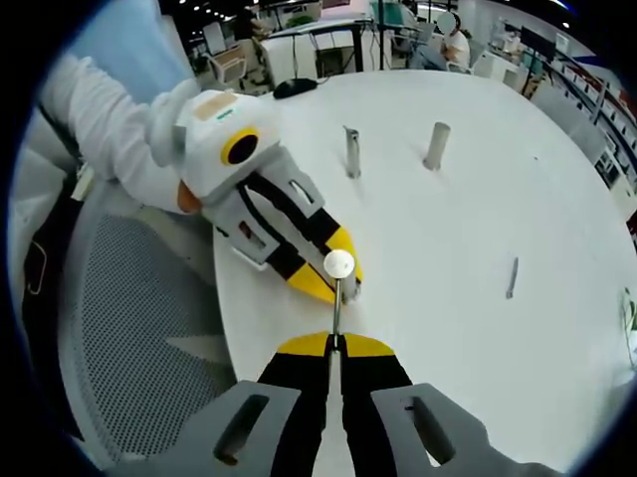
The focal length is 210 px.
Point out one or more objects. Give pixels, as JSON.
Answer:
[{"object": "thin grey cotter pin", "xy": [336, 310]}]

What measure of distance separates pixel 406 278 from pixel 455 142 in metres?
0.253

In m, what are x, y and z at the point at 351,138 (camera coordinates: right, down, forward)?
(0.023, -0.106, 0.196)

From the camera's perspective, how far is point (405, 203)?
222mm

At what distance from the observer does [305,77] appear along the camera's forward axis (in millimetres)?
1451

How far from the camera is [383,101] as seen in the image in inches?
13.66

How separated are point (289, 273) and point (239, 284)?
0.261 ft

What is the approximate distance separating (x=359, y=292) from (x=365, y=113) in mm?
313

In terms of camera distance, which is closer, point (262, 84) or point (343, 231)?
point (343, 231)

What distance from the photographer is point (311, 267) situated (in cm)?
15.4

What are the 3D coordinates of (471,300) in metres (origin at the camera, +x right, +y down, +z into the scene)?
(0.135, 0.055, 0.162)

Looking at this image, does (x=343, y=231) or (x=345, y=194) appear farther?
(x=345, y=194)

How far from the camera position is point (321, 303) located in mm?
181

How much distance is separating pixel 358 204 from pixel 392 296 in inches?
4.18

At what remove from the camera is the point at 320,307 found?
17.9cm

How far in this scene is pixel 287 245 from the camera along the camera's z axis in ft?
0.500

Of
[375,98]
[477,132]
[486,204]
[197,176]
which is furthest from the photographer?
[375,98]

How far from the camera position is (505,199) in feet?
0.689
